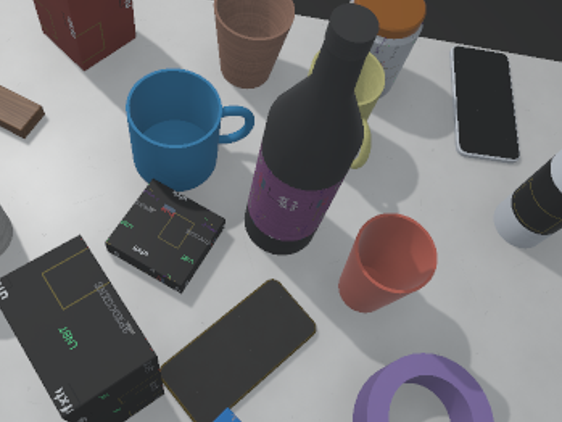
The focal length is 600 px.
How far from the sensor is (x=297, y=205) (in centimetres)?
50.0

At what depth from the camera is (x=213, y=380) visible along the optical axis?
1.777 ft

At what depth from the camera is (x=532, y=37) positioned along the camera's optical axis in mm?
1736

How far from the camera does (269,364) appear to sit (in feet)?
1.821

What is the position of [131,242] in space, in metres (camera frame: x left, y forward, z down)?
(0.141, 0.566, 0.030)

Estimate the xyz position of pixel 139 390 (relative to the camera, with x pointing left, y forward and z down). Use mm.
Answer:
(104, 441, 132)

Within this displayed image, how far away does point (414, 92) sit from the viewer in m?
0.722

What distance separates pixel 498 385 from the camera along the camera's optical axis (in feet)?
1.928

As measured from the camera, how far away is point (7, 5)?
26.99 inches

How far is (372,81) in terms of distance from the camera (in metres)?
0.610
